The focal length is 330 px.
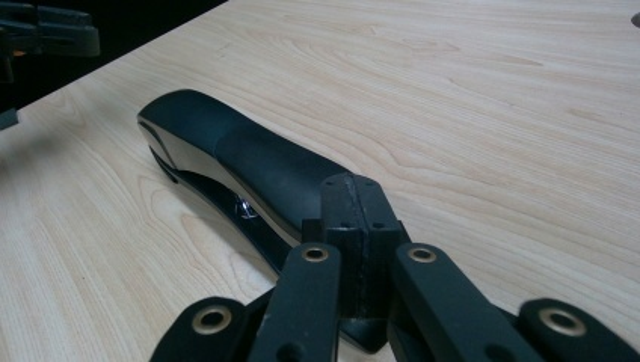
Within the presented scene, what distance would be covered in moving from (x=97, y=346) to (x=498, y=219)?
0.235 m

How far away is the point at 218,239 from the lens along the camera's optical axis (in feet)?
0.703

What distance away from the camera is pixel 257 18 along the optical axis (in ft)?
1.543

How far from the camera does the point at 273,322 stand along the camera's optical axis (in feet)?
0.169

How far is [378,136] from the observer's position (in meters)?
0.252

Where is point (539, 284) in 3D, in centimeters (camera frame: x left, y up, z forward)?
(-10.7, -5.0, 15.8)

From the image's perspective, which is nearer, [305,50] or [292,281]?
[292,281]

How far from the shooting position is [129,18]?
0.531 m

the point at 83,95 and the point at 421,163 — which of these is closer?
the point at 421,163

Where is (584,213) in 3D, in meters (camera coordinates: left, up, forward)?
(-0.145, -0.018, 0.178)

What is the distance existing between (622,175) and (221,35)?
456mm

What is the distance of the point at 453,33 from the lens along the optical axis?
0.335 metres

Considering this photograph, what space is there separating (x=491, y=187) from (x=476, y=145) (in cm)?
3.9

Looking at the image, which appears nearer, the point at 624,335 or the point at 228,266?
the point at 624,335

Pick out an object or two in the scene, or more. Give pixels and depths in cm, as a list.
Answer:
- long black plastic stapler (249, 165): 17.6 cm

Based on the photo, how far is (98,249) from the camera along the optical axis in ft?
0.749

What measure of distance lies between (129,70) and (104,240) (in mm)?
297

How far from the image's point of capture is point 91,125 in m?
0.352
